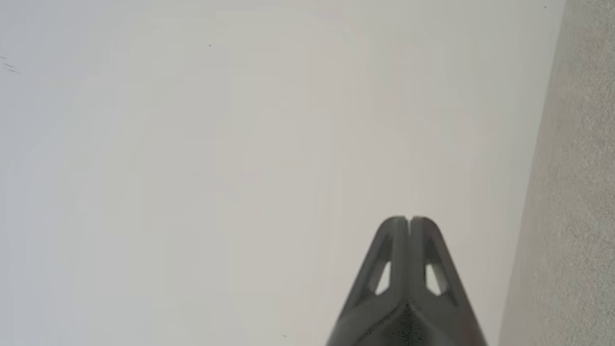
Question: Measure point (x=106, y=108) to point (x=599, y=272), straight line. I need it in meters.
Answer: 0.57 m

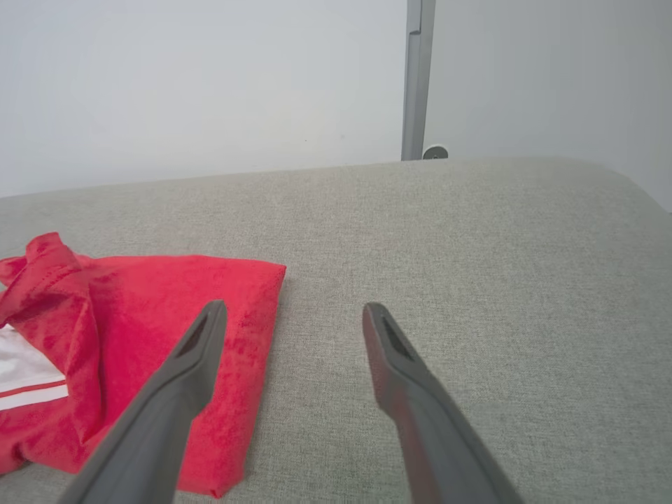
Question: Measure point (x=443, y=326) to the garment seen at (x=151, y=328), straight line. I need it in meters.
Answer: 0.19 m

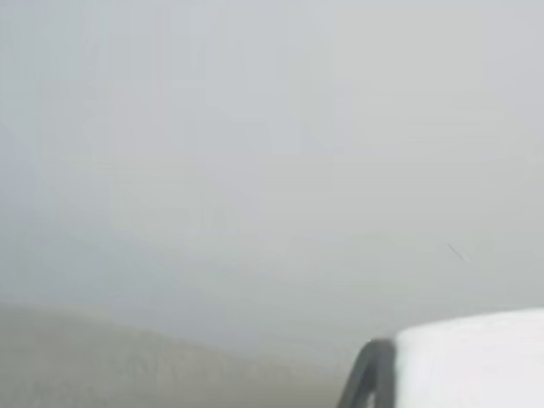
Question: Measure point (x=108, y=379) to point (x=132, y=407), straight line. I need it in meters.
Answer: 0.02 m

